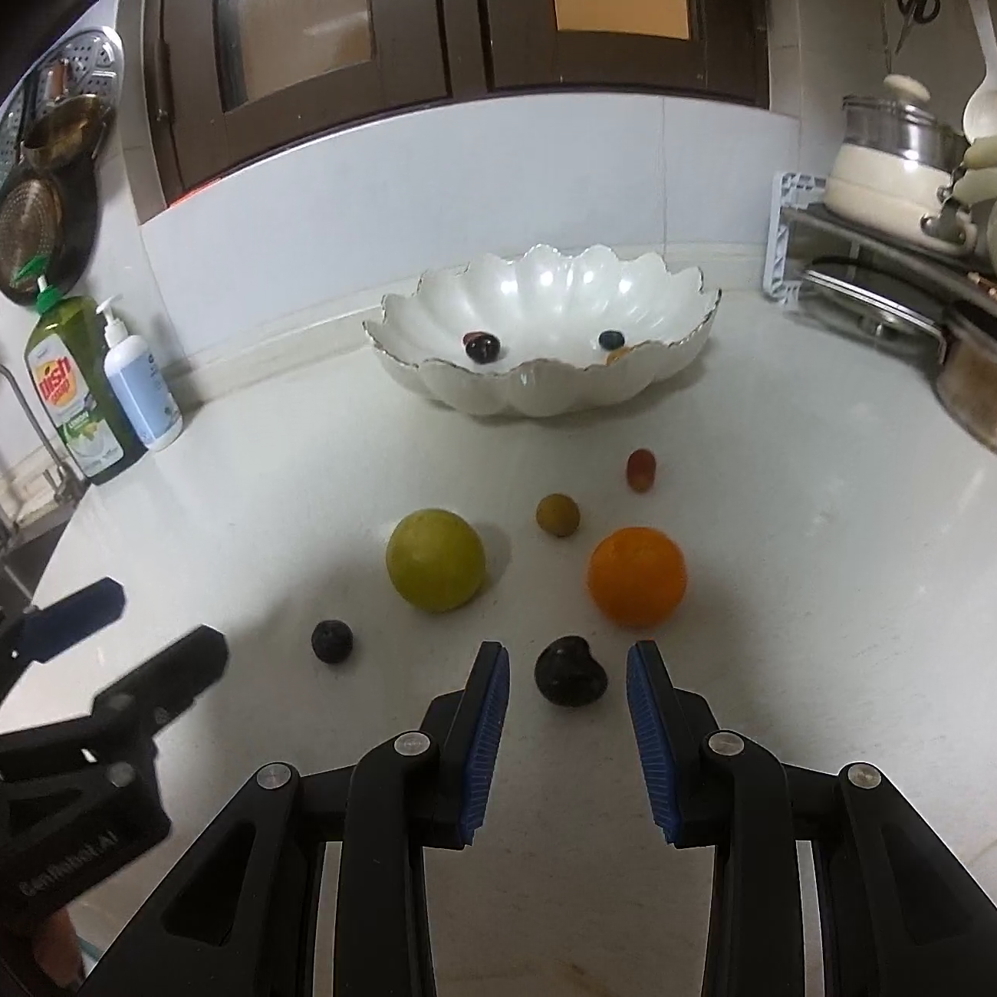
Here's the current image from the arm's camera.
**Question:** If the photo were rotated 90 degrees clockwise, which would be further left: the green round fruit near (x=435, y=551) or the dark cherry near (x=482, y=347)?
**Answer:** the green round fruit

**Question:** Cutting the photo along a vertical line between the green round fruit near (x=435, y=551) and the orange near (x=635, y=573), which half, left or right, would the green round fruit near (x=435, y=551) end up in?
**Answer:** left

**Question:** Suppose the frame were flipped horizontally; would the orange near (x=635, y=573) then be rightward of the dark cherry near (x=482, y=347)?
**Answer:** no

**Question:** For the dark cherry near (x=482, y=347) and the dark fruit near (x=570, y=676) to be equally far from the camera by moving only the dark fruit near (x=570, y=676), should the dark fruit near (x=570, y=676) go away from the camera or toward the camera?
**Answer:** away from the camera

